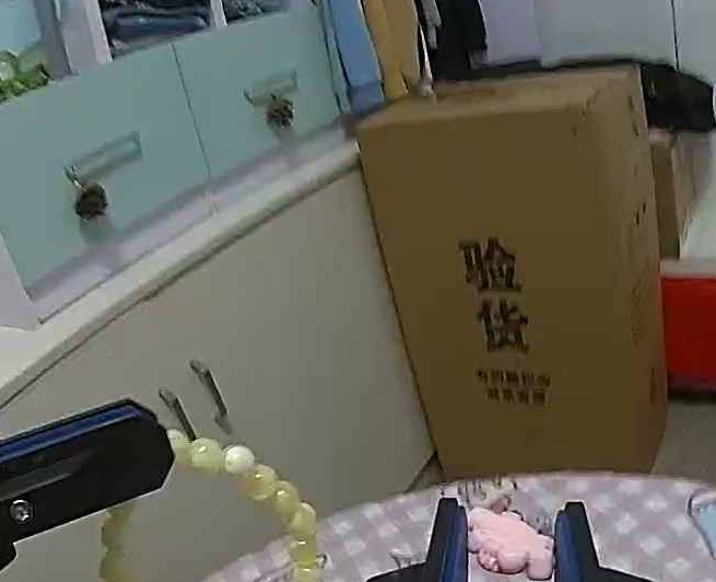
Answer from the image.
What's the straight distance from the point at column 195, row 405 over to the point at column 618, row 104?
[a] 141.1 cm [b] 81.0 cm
[b] 81.0 cm
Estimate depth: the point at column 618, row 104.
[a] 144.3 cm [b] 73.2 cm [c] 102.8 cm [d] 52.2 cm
[c] 102.8 cm
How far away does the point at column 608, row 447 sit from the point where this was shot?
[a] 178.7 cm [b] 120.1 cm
[b] 120.1 cm
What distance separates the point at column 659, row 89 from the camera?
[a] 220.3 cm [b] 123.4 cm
[b] 123.4 cm
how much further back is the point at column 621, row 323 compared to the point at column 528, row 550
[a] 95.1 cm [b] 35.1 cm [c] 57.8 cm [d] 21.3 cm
[a] 95.1 cm
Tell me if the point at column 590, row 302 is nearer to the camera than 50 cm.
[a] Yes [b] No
[b] No
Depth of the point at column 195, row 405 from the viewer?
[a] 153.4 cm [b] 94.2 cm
[b] 94.2 cm
